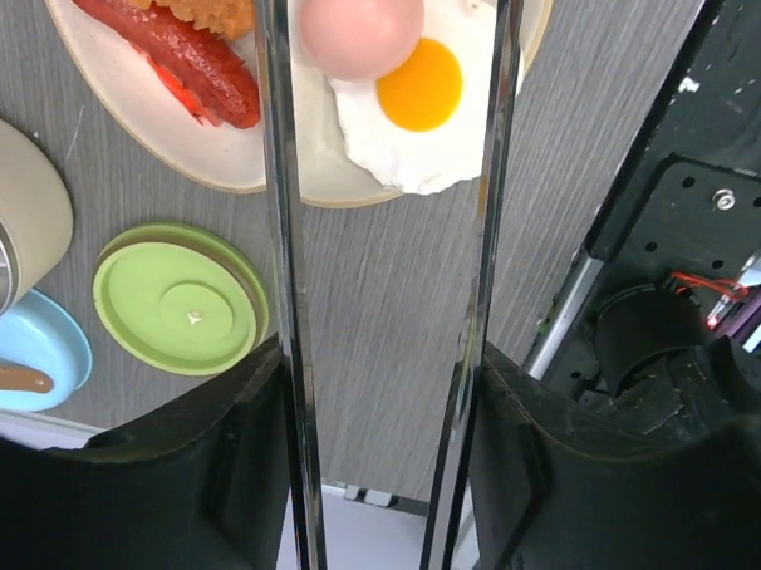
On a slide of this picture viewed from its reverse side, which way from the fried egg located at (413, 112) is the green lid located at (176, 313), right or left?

Right

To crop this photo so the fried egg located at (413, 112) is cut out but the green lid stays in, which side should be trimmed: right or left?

Right

